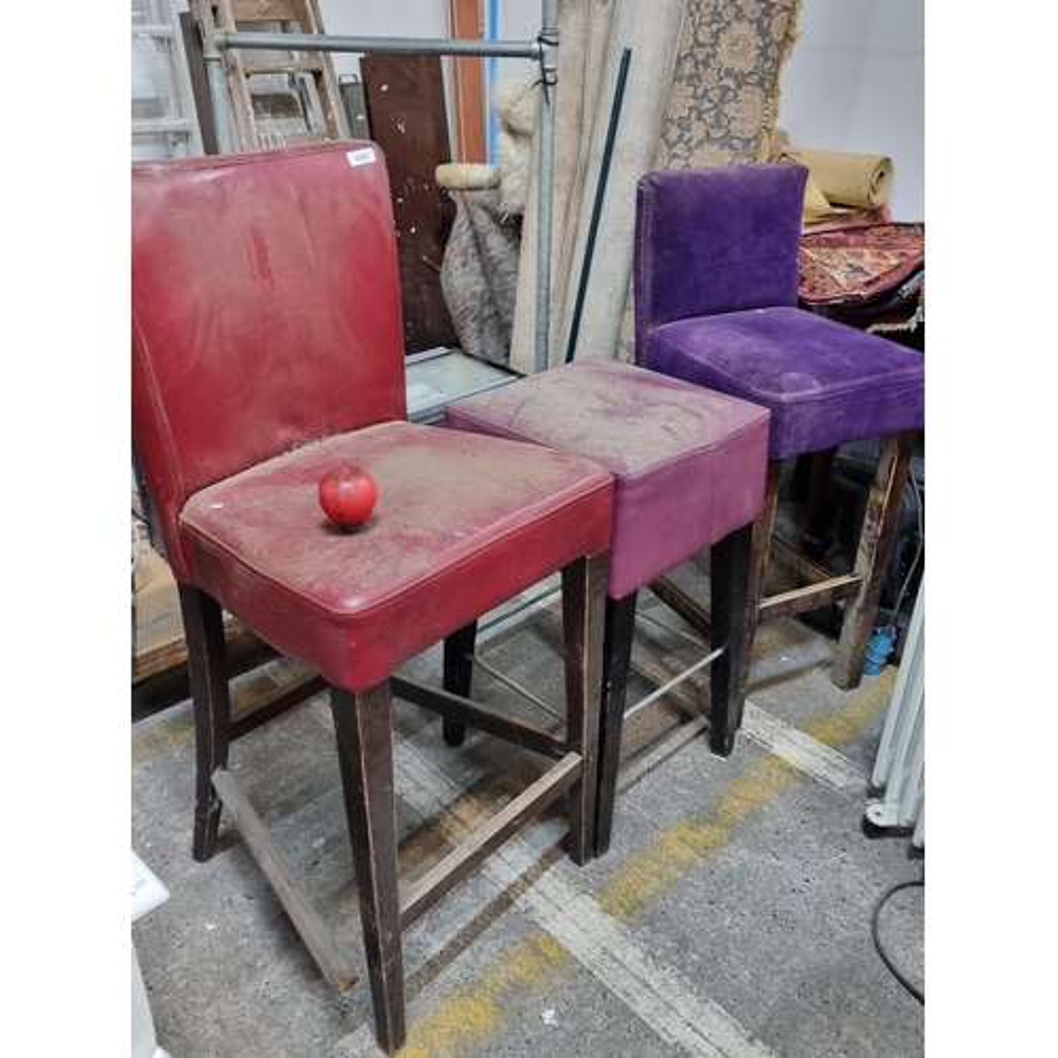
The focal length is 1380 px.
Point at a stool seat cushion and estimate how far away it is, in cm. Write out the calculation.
Pixel: (400, 549)
Edge pixels: (197, 578), (608, 502)
Size in the image = √((608 - 197)² + (578 - 502)²) = 418 px
Real size ≈ 52.8 cm
Depth = focal length · real size / size in the image = 1380 · 52.8 / 418 = 174.3 cm
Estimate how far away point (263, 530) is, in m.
1.745
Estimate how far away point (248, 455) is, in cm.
189.2
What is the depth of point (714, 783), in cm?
236.6
